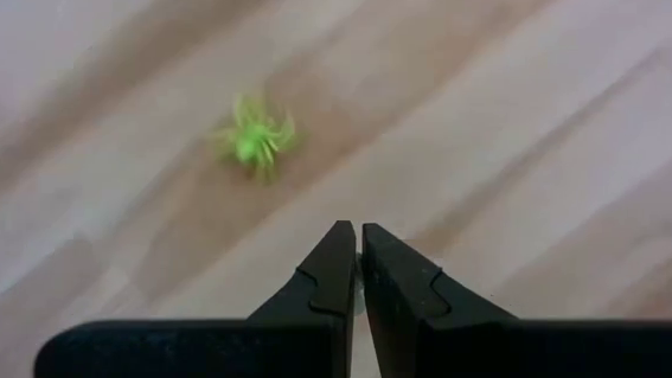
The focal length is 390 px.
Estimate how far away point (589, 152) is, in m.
0.164
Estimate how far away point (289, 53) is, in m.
0.141
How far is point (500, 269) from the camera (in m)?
0.174
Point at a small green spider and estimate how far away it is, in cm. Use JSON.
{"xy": [253, 140], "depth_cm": 14.7}
